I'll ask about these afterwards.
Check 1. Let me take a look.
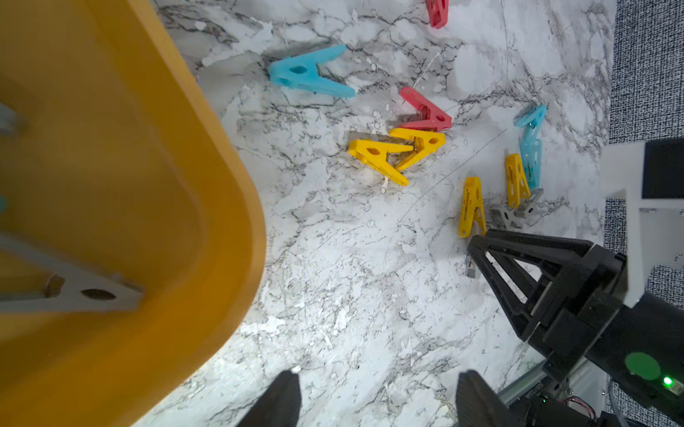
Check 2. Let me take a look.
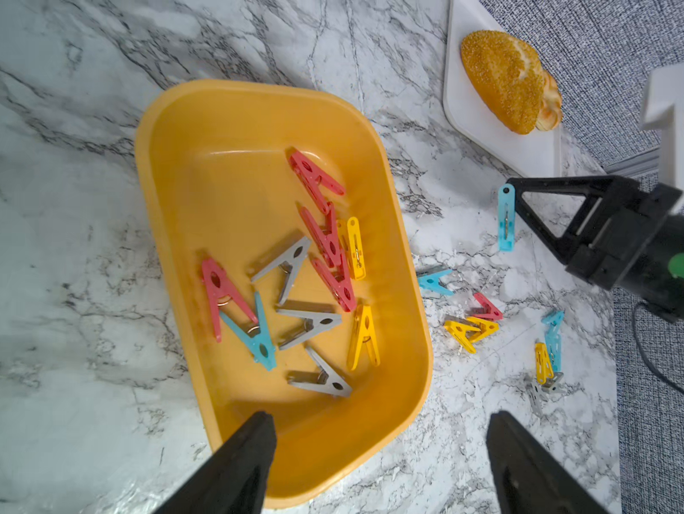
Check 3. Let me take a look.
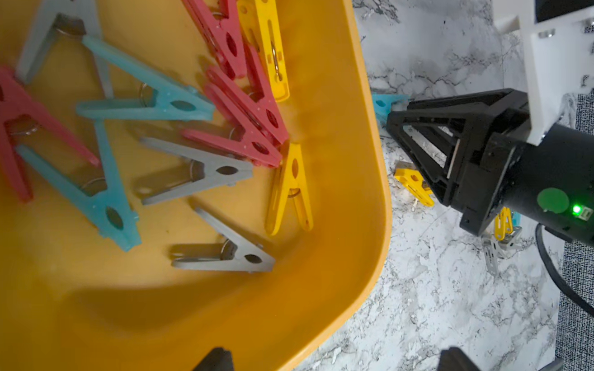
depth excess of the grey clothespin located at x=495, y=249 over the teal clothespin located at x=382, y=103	4 inches
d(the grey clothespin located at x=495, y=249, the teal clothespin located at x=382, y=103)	10 inches
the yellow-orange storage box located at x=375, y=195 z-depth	7 inches
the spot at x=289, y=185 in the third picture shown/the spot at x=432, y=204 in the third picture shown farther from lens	the spot at x=432, y=204 in the third picture shown
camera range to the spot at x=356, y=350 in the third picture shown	10 inches
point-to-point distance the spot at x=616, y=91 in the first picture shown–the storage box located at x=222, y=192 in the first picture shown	27 inches
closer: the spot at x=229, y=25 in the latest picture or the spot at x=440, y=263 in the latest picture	the spot at x=229, y=25 in the latest picture
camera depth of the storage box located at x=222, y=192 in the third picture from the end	5 inches
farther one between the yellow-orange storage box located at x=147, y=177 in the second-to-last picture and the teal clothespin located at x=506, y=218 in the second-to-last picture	the teal clothespin
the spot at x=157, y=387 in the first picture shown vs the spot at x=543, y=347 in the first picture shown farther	the spot at x=543, y=347 in the first picture shown
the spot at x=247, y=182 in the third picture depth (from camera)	7 inches
